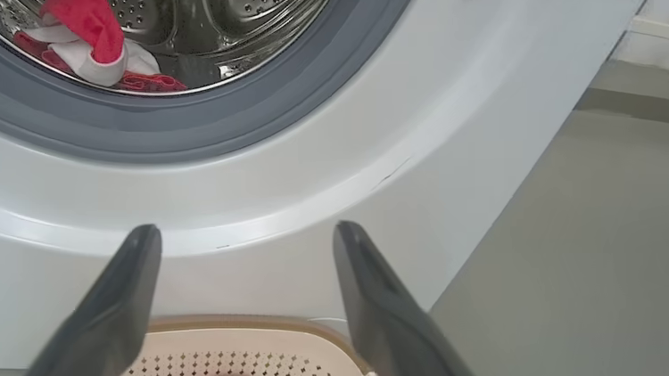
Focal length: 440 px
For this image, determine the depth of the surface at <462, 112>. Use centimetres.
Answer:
Around 28.3 centimetres.
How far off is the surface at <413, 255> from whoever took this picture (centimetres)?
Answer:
Looks like 37.4 centimetres.
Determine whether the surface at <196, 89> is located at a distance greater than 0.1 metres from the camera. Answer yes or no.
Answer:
yes
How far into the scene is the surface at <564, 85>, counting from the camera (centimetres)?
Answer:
The surface at <564, 85> sits about 28.4 centimetres away.
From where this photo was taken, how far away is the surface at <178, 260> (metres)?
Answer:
0.319 metres, roughly.
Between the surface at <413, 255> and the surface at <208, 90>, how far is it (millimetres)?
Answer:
It's about 210 millimetres.
